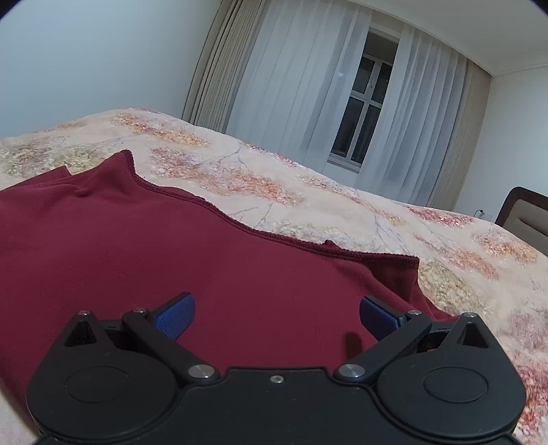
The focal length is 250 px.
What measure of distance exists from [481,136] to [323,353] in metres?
3.116

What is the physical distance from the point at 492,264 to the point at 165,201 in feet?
2.380

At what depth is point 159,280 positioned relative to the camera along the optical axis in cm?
15.7

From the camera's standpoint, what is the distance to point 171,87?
201.7 cm

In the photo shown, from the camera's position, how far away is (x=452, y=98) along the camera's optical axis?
203.0 centimetres

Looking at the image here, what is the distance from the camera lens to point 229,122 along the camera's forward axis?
8.192 feet

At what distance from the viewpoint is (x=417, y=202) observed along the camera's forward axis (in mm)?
2505

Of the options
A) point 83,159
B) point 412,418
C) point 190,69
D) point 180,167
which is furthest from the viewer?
point 190,69

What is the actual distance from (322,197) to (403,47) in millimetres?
2715

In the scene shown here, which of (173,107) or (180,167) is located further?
(173,107)

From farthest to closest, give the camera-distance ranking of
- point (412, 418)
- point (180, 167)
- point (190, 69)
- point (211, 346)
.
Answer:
point (190, 69) → point (180, 167) → point (211, 346) → point (412, 418)

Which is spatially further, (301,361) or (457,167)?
(457,167)

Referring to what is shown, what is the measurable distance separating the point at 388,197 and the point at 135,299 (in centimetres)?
275.3

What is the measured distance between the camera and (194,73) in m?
2.243

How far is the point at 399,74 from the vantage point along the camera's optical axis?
2.065m

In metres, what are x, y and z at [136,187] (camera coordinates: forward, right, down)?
(0.248, -0.155, -0.052)

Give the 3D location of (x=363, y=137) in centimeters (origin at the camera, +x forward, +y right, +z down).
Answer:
(298.3, 109.6, -125.8)

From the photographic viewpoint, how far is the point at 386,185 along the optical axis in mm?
2504

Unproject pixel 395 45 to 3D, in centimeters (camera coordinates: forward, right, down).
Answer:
(203.5, 130.6, -211.1)

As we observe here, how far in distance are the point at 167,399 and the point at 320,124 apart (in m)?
2.669

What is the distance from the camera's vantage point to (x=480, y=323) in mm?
68

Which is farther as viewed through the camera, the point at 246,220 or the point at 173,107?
the point at 173,107

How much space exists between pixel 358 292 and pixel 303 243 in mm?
80
